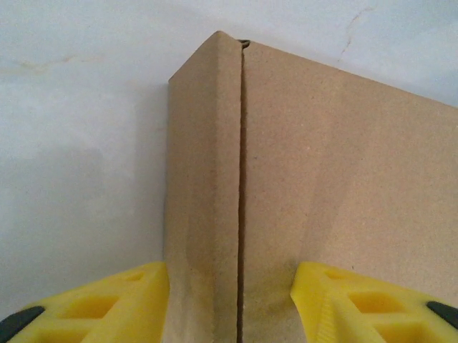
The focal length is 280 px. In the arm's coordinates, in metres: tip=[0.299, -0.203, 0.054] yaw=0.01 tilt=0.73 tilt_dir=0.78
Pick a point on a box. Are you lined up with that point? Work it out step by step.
Box: pixel (303, 160)
Spot straight below the gripper: (234, 275)
Gap right in the picture ≈ 0.025 m
Gap up in the picture ≈ 0.039 m
Picture right, in the arm's axes = (cos(yaw), sin(yaw)) = (cos(0.01), sin(0.01)) = (1.000, 0.010)
Picture up, in the arm's axes = (-sin(yaw), cos(yaw)) = (-0.010, 1.000)
Move = gap right × picture right + gap up × picture up = 0.025 × (1.000, 0.010) + 0.039 × (-0.010, 1.000) = (0.025, 0.039) m
Goal = tip + move = (0.299, -0.203) + (0.025, 0.039) = (0.324, -0.164) m
Distance to move = √(0.025² + 0.039²) = 0.046 m
Lined up (within 0.02 m)? 0.046 ≥ 0.02, so no
